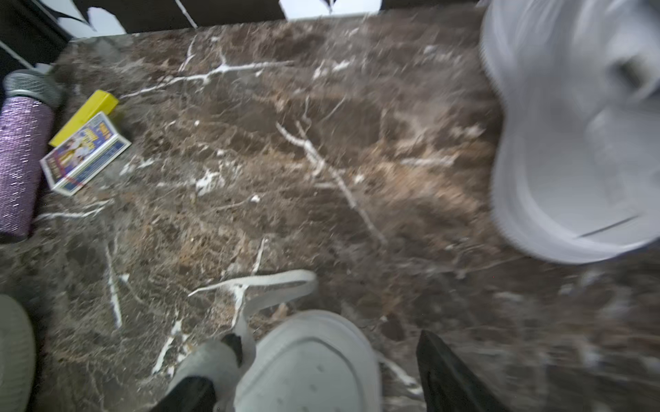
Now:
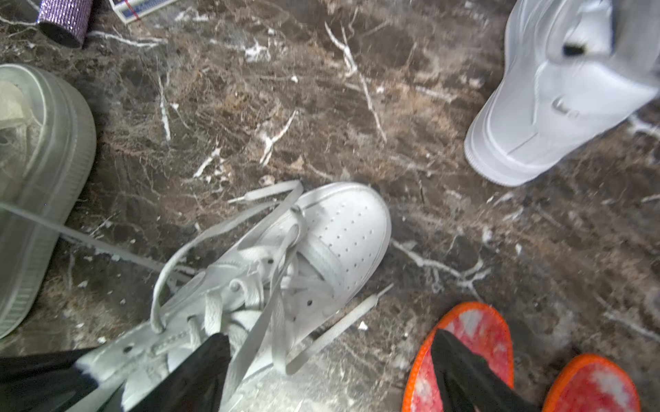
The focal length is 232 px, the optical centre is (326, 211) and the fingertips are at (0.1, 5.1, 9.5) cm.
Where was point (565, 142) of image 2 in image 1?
out of view
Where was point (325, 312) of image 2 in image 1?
out of view
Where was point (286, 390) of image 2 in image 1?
out of view
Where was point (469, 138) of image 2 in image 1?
[499, 209]
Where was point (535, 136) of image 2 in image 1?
[631, 219]
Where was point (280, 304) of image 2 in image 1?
out of view
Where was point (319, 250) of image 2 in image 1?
out of view
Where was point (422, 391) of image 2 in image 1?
out of view
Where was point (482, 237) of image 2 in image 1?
[585, 358]
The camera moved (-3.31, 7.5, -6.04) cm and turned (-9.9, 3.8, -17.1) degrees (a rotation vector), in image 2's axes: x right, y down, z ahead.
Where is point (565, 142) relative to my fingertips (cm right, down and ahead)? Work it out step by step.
Match in image 1: out of view, so can't triangulate
Estimated depth ≈ 16.3 cm
Right of the camera ≈ 16.9 cm
Down from the camera ≈ -4.6 cm
From the fingertips = (right, down, depth) - fingertips = (16.9, -4.6, 16.3) - (0.1, 5.1, 9.5) = (16.8, -9.7, 6.8) cm
Would closing now pinch that exact spot? no
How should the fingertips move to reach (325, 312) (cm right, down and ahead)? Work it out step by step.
Match in image 1: out of view, so can't triangulate
Estimated depth ≈ 16.4 cm
Right of the camera ≈ -0.1 cm
Down from the camera ≈ 6.7 cm
From the fingertips = (right, down, depth) - fingertips = (-0.1, 6.7, 16.4) - (0.1, 5.1, 9.5) = (-0.2, 1.6, 6.9) cm
Would closing now pinch that exact spot? no
